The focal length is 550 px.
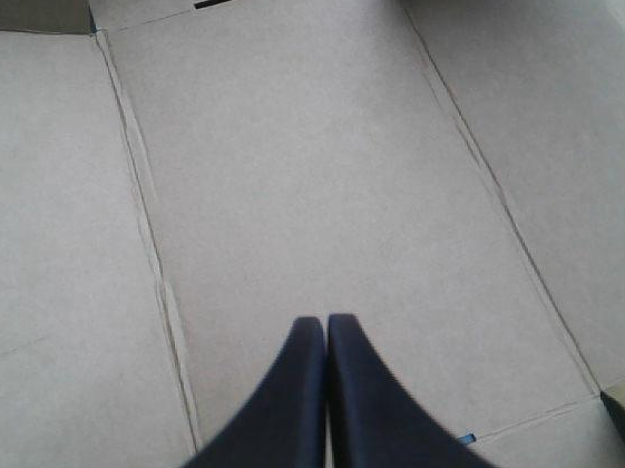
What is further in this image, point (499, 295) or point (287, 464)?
point (499, 295)

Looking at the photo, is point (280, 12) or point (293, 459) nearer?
point (293, 459)

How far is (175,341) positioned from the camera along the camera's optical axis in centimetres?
26.6

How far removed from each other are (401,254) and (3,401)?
0.198 metres

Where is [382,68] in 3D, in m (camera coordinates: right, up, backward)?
(0.040, 0.096, -0.314)

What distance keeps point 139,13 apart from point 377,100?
0.155 metres

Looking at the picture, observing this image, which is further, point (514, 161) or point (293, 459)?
point (514, 161)

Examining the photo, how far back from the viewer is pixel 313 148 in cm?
29.8

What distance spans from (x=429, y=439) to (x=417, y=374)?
7.53 inches

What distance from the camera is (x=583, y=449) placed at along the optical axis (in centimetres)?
24.4

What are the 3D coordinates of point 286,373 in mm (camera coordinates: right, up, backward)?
(-4, -23, -92)

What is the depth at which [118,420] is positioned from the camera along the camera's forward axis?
0.255 meters

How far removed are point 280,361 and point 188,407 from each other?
0.177 metres

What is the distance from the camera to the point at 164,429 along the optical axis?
253 mm

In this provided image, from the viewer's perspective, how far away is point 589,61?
0.311 metres

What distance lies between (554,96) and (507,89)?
0.084ft

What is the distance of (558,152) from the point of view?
29.3 cm

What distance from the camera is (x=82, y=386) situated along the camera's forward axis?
26.1 centimetres

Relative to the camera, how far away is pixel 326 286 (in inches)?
10.72

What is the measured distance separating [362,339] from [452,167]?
0.679 ft

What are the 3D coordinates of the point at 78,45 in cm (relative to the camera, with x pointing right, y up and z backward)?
(-13.8, 11.2, -32.6)
